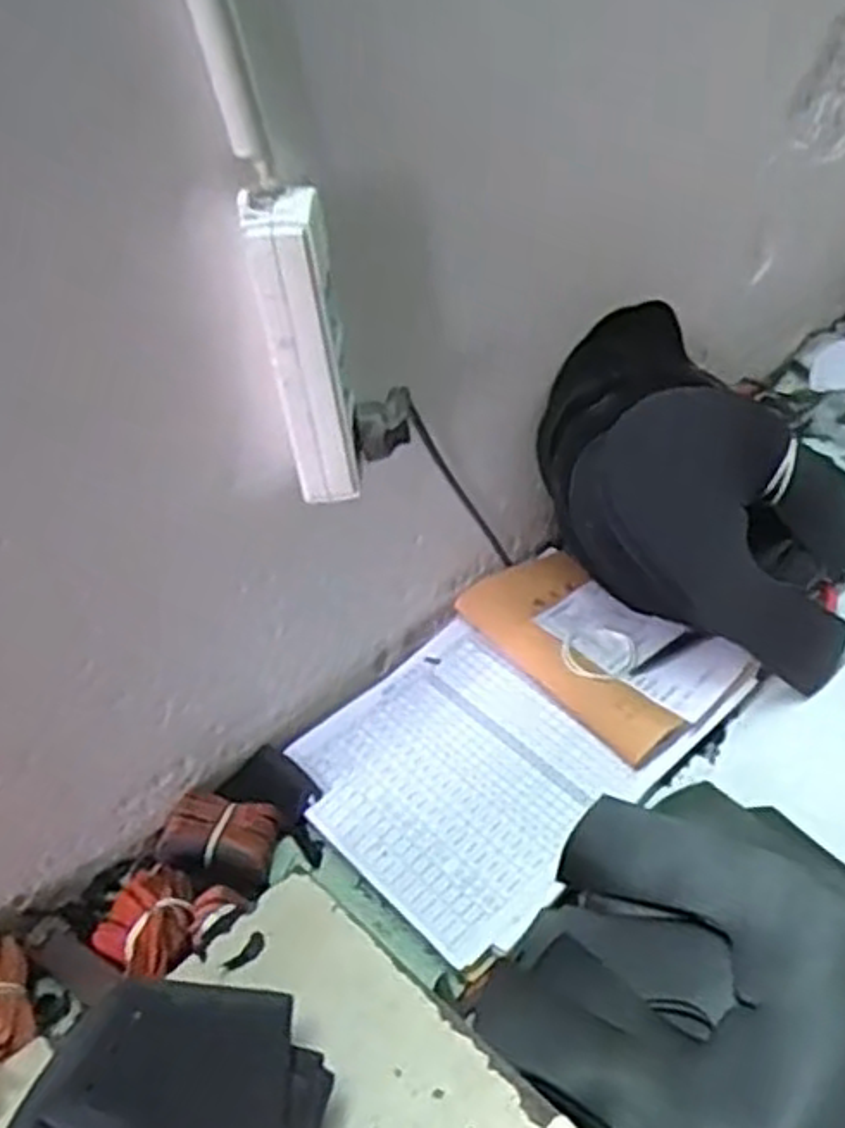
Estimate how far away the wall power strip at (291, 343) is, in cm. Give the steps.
Edges: (276, 186), (324, 502)
Physical size ≈ 17.8 cm
Size in the image = √((324 - 276)² + (502 - 186)²) = 320 px
Focal length ≈ 1020 px
Depth = focal length · physical size / size in the image = 1020 · 17.8 / 320 = 56.7 cm
